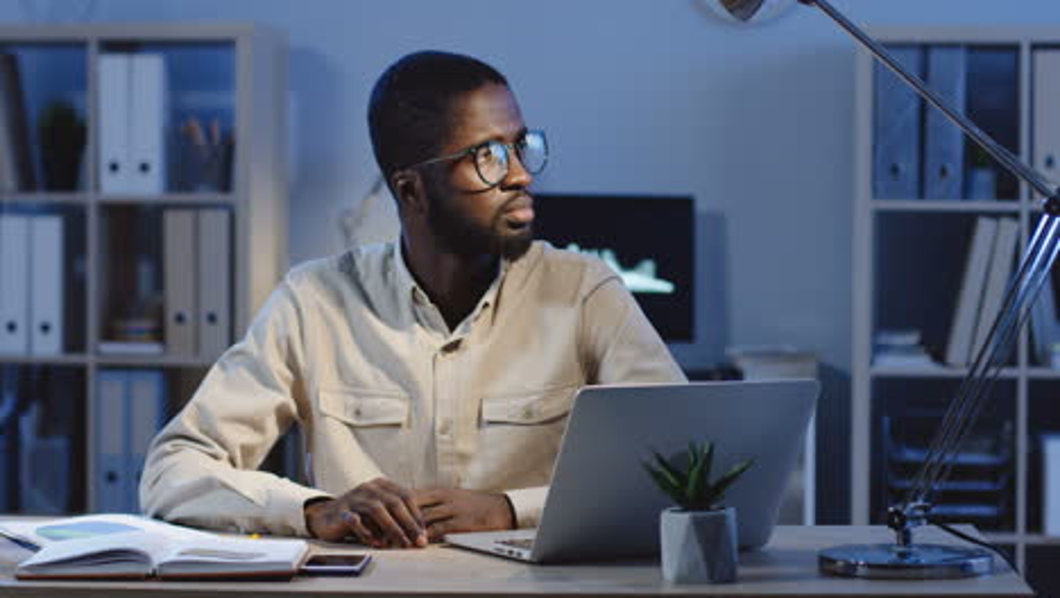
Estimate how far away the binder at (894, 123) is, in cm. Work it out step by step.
Opposite edges: (899, 45), (896, 199)
Real span ~ 36.8 cm
Span in pixels = sqrt((899 - 896)**2 + (199 - 45)**2) = 154 px
Focal length ~ 1670 px
Distance from the camera = focal length * real span / span in pixels = 1670 * 36.8 / 154 = 399.1 cm
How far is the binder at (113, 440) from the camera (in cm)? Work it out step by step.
Opposite edges: (120, 368), (114, 511)
Real span ~ 36.1 cm
Span in pixels = sqrt((120 - 114)**2 + (511 - 368)**2) = 143 px
Distance from the camera = focal length * real span / span in pixels = 1670 * 36.1 / 143 = 421.6 cm
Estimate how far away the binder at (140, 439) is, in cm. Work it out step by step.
Opposite edges: (137, 369), (137, 510)
Real span ~ 35.6 cm
Span in pixels = 510 - 369 = 141 px
Distance from the camera = focal length * real span / span in pixels = 1670 * 35.6 / 141 = 421.6 cm
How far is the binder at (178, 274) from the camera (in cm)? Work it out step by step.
Opposite edges: (179, 209), (179, 356)
Real span ~ 37.0 cm
Span in pixels = 356 - 209 = 147 px
Distance from the camera = focal length * real span / span in pixels = 1670 * 37.0 / 147 = 420.3 cm
